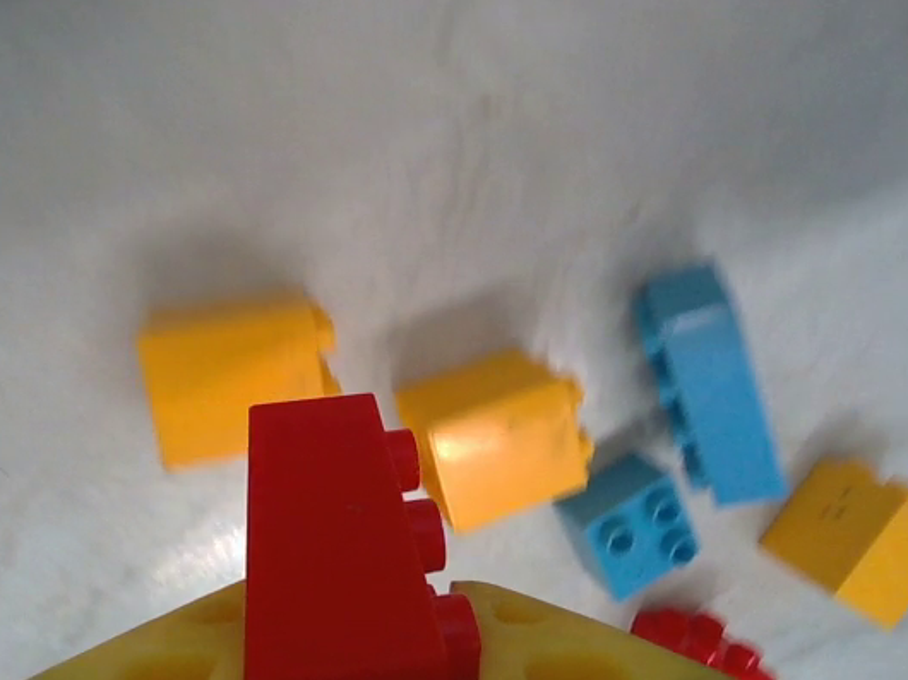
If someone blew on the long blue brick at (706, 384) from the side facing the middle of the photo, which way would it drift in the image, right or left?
right
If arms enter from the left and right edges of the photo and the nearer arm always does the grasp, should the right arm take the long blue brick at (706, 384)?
yes
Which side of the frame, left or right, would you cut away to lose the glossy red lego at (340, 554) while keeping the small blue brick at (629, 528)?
left
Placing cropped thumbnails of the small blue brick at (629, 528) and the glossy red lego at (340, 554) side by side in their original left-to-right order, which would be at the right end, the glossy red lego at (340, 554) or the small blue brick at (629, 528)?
the small blue brick
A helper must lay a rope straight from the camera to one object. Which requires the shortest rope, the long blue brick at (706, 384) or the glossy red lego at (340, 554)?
the glossy red lego
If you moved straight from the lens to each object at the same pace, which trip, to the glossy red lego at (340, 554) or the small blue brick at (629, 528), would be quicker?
the glossy red lego
